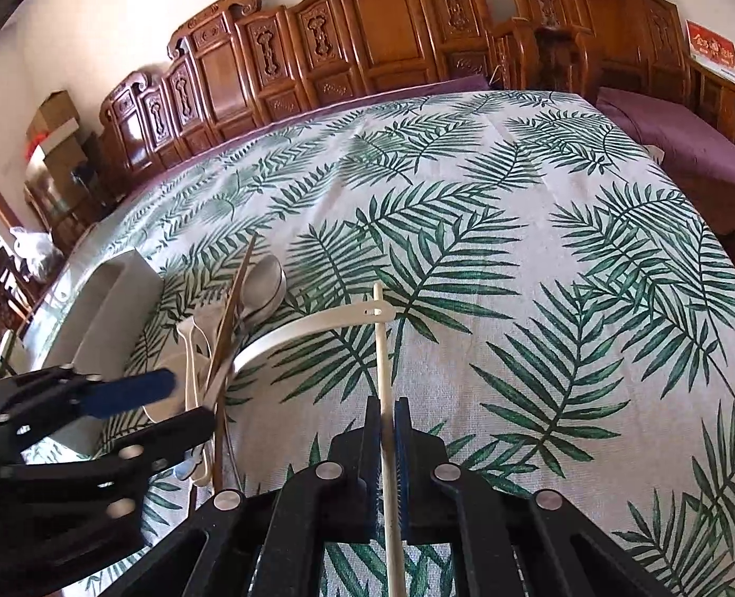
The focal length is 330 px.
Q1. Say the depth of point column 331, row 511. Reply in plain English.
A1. 65 mm.

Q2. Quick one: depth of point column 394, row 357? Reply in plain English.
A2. The camera is 170 mm from point column 394, row 357.

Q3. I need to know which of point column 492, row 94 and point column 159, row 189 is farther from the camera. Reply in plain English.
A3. Point column 159, row 189, I'd say.

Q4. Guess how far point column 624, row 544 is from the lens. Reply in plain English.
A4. 72 mm from the camera.

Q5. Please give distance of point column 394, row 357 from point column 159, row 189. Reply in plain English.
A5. I get 754 mm.

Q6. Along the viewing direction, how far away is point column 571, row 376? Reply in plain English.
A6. The camera is 132 mm from point column 571, row 376.

